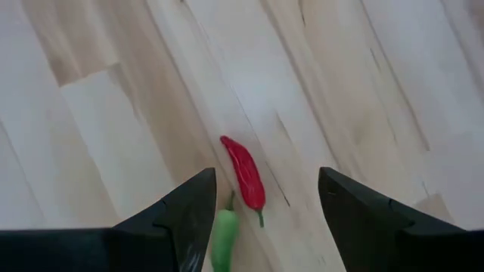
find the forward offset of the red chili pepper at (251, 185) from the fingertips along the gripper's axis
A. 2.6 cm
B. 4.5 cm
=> B
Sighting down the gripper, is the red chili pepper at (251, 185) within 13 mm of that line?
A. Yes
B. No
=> B
